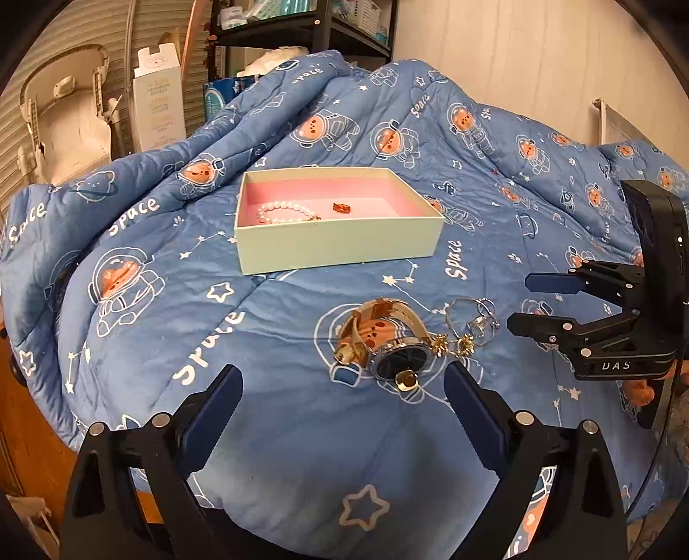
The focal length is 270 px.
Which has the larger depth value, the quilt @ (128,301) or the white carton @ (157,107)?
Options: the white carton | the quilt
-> the white carton
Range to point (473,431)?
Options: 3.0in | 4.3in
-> 3.0in
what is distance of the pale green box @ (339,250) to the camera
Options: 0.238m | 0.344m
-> 0.238m
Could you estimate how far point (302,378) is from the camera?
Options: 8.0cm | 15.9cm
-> 15.9cm
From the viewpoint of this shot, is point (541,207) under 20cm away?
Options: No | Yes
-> No
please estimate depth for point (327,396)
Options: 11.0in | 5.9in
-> 5.9in
